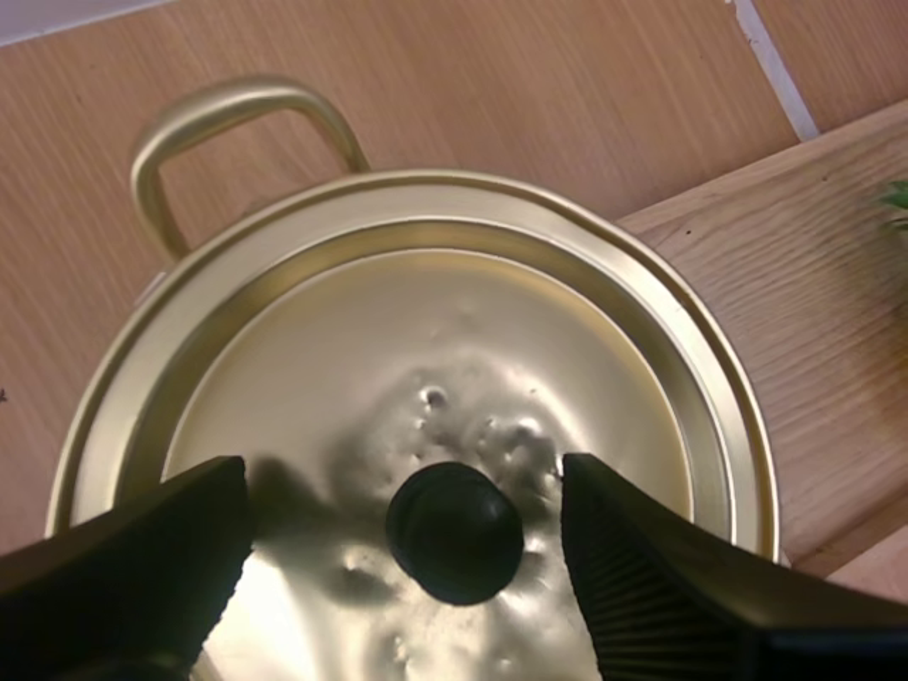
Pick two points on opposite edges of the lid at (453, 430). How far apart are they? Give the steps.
Actual size ≈ 16.7 cm
Edges: (114, 347), (775, 509)
Size in pixels = √((775 − 114)² + (509 − 347)²) = 681 px
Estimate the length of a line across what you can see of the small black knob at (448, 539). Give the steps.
Actual size ≈ 2.3 cm
Edges: (412, 576), (499, 490)
Size in pixels = √((499 − 412)² + (576 − 490)²) = 122 px
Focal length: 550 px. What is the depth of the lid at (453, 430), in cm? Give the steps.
Depth = focal length × actual size ÷ size in pixels = 550 × 16.7 ÷ 681 = 13.5 cm
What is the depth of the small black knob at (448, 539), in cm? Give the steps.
Depth = focal length × actual size ÷ size in pixels = 550 × 2.3 ÷ 122 = 10.4 cm
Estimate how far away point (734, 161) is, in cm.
24.9
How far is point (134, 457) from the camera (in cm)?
12.5
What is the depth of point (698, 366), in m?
0.15
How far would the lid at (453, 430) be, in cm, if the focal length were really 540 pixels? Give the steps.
Depth = focal length × actual size ÷ size in pixels = 540 × 16.7 ÷ 681 = 13.2 cm
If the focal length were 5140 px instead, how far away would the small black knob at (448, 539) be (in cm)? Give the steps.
Depth = focal length × actual size ÷ size in pixels = 5140 × 2.3 ÷ 122 = 96.9 cm
